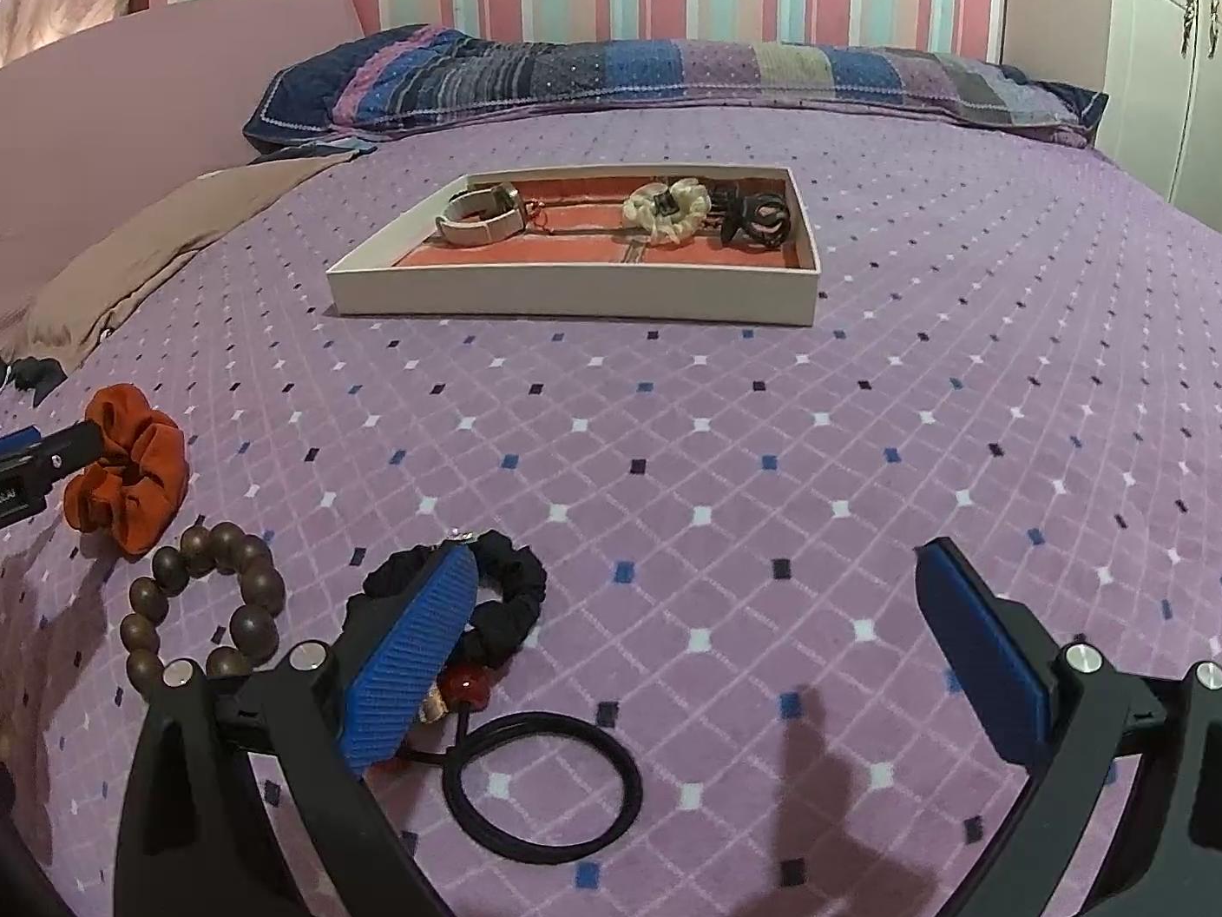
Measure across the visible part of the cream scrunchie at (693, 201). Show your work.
Real span: about 6.7 cm
Opposite edges: (623, 219), (709, 206)
Apparent span = sqrt((709 - 623)^2 + (219 - 206)^2) = 87 px
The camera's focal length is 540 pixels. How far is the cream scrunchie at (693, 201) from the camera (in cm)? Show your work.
Depth = focal length * real span / apparent span = 540 * 6.7 / 87 = 41.6 cm
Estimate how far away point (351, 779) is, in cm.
4.1
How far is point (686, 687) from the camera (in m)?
0.143
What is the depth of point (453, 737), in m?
0.123
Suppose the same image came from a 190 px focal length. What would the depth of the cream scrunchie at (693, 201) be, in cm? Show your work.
Depth = focal length * real span / apparent span = 190 * 6.7 / 87 = 14.6 cm
